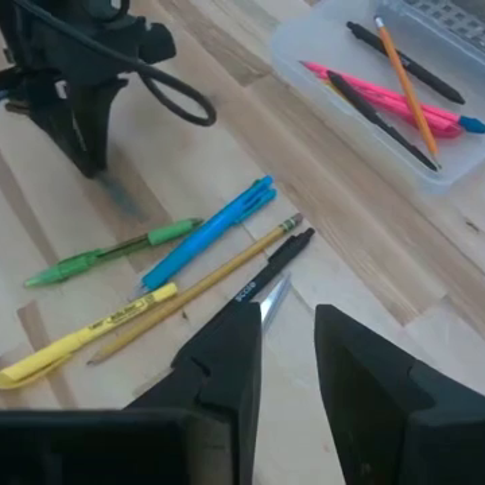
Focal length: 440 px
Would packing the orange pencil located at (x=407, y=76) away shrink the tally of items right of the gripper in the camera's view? yes
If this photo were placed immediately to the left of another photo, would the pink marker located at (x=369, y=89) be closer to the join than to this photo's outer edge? yes
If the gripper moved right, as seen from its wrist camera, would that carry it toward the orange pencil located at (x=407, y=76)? yes
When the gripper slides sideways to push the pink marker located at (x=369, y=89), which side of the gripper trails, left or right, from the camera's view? left
